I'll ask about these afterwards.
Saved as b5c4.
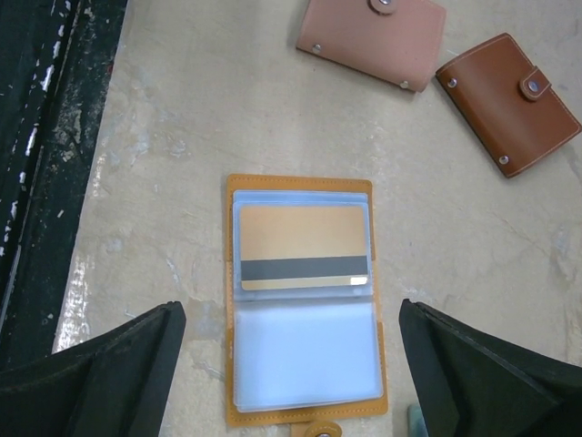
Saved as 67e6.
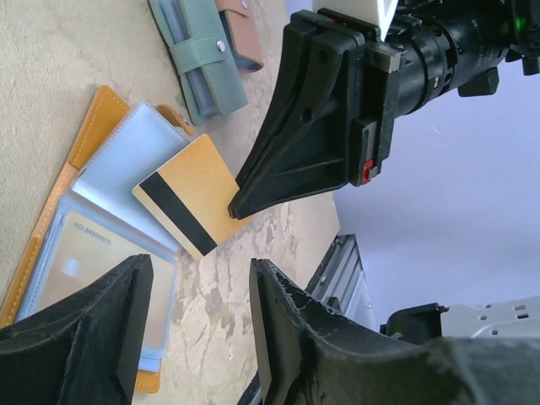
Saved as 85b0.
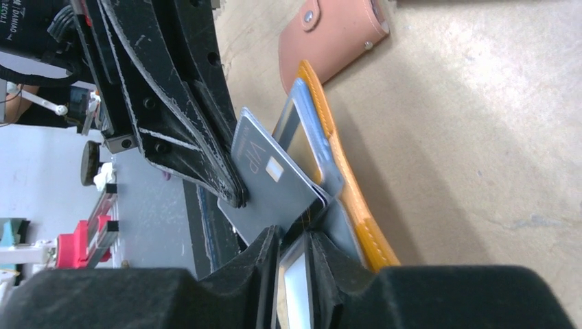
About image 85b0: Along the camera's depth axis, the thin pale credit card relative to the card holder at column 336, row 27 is closer.
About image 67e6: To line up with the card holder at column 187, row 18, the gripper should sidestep left.
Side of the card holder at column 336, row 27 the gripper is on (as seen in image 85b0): left
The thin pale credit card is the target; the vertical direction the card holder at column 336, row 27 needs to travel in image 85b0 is down.
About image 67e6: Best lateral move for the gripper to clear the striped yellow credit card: right.
